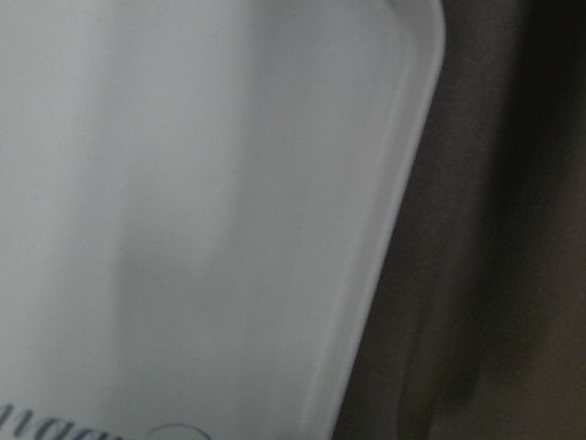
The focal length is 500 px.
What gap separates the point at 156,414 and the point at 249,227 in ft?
0.217

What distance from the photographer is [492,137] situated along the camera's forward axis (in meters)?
0.153

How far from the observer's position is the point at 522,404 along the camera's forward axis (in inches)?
6.15

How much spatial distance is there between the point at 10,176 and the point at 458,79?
14.3cm

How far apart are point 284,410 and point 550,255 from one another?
0.095 metres

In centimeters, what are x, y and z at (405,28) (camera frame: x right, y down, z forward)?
(3.4, -5.8, 15.1)

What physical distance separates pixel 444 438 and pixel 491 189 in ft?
0.257

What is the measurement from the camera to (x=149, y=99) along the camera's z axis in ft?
0.503

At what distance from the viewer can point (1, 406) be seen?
0.158 meters

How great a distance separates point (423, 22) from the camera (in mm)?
151

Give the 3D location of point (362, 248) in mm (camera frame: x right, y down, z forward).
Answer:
(21, 9, 154)

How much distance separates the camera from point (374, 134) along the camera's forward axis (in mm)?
153

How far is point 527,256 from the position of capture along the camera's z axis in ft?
0.506

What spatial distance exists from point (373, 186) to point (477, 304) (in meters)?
0.049

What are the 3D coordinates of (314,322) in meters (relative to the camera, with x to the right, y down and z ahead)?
(0.006, 0.032, 0.155)

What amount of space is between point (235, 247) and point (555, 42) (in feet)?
0.378

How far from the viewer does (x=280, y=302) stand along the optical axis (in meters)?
0.155

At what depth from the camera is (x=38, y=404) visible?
158mm
